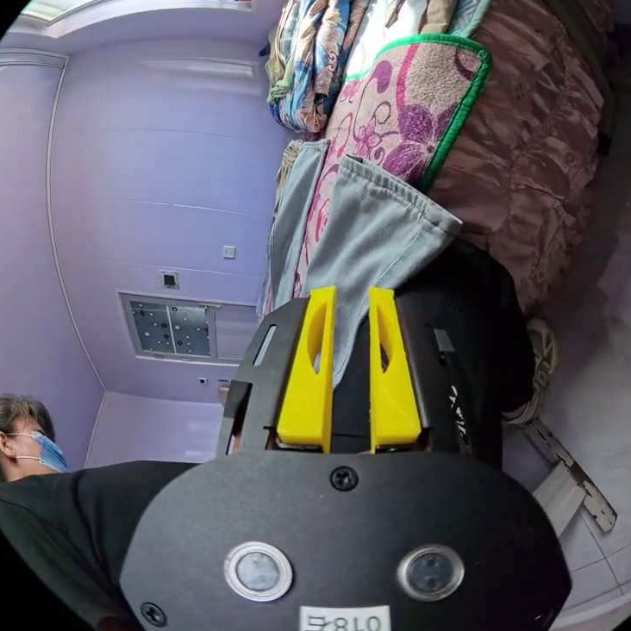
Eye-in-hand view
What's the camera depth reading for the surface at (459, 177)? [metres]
0.223 m
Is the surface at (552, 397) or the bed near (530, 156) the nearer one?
The bed near (530, 156)
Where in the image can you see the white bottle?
Not in frame
